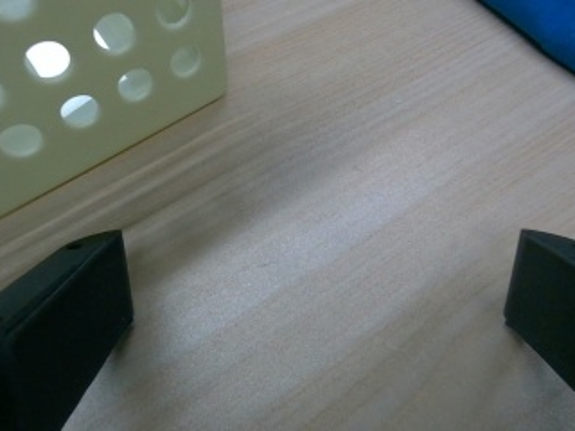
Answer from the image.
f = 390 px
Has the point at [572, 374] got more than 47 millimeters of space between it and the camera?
yes
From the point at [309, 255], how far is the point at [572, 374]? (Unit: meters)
0.060 meters
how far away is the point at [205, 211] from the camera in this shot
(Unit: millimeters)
110 millimeters
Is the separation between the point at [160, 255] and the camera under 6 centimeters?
no
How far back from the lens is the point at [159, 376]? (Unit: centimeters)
9.0 centimeters
